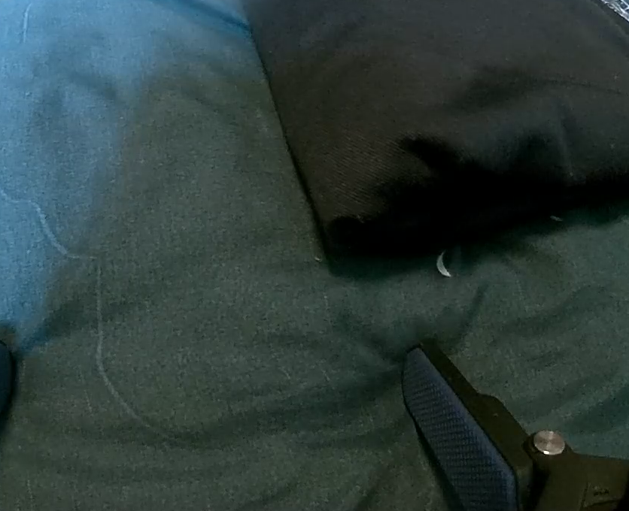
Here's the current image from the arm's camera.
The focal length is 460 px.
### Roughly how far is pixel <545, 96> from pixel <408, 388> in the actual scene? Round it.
Close to 4 in.

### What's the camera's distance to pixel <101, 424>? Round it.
It's 3 in away.

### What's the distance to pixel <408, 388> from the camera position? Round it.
It's 4 in away.

